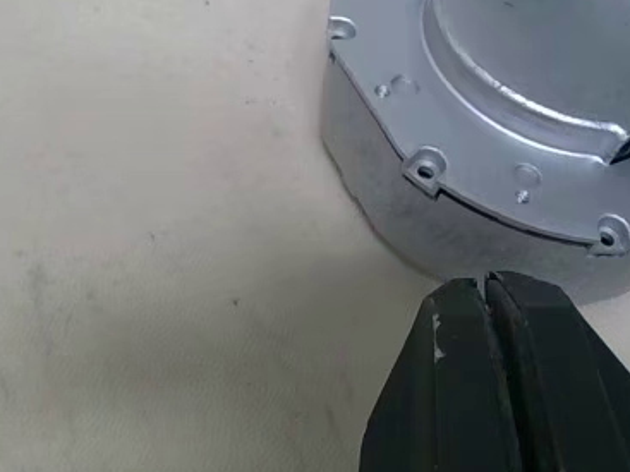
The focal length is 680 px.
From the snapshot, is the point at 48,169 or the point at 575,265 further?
the point at 48,169

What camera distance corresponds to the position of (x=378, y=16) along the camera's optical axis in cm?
13.1

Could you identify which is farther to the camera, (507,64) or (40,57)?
(40,57)

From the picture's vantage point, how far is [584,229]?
0.360 feet

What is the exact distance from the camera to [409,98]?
0.121 m

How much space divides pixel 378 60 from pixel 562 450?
85 millimetres

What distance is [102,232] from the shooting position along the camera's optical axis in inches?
5.38

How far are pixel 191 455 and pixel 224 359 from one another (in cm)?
1.8

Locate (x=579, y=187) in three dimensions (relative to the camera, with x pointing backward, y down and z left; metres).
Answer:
(-0.114, -0.008, -0.046)

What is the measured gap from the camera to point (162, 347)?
0.127m

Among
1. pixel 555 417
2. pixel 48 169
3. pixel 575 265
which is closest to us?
pixel 555 417

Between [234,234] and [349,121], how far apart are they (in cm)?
3.3

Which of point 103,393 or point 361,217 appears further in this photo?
point 361,217

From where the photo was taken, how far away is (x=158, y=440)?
119 mm

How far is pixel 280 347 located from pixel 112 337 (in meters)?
0.030

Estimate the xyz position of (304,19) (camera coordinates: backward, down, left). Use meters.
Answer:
(-0.173, -0.055, 0.002)

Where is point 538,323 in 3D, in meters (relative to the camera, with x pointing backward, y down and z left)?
(-0.073, 0.010, -0.025)

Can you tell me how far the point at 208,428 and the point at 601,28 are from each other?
0.354 feet

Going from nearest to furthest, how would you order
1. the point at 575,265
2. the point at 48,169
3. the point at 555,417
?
the point at 555,417
the point at 575,265
the point at 48,169

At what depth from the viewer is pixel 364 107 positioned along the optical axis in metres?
0.122

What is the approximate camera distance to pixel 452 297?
0.089m

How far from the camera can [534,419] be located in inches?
2.45

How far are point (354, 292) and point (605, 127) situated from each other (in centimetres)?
5.8
